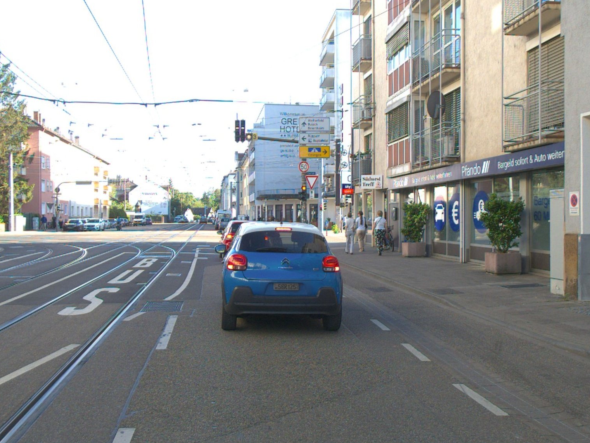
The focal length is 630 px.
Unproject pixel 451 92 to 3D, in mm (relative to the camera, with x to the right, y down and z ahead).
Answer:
(5147, -4037, 20532)

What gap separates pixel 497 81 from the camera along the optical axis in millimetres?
17167

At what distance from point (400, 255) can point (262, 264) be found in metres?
16.1

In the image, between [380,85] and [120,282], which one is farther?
[380,85]

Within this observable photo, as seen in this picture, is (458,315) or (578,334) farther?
(458,315)

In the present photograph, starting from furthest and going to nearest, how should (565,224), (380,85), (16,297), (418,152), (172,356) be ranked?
(380,85), (418,152), (16,297), (565,224), (172,356)

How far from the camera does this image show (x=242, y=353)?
24.6 ft

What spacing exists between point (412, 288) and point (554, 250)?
3.13 metres

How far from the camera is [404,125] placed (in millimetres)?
23631

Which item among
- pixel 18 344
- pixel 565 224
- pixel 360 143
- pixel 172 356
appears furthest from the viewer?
pixel 360 143

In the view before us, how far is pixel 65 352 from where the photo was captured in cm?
721

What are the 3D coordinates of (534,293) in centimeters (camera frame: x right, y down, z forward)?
(460, 131, 1196)

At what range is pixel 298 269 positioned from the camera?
824 centimetres

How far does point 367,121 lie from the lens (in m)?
30.0

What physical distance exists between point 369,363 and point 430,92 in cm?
1701

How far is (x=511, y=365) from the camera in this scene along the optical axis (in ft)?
22.3

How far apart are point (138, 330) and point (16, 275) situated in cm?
1025

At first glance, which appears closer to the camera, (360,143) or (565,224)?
(565,224)

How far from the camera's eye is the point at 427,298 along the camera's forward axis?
12.4m

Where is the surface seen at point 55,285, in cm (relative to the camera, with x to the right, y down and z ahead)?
(-558, 142, 1468)

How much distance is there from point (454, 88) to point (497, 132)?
143 inches

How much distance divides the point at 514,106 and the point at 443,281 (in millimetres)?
4564

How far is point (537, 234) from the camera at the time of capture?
15387 mm
